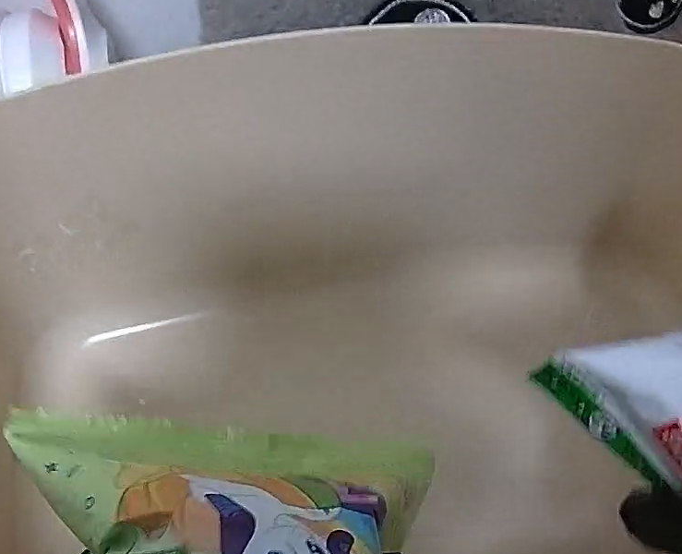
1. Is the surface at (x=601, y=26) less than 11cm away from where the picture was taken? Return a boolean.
False
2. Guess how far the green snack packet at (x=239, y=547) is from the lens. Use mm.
Around 114mm.
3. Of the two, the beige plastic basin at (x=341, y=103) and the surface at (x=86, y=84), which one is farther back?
the beige plastic basin at (x=341, y=103)
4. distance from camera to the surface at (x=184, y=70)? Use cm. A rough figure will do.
About 18cm from the camera.
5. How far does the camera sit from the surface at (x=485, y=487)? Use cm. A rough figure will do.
About 22cm.
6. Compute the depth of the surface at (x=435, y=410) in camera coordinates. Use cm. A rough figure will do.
The depth is 24cm.
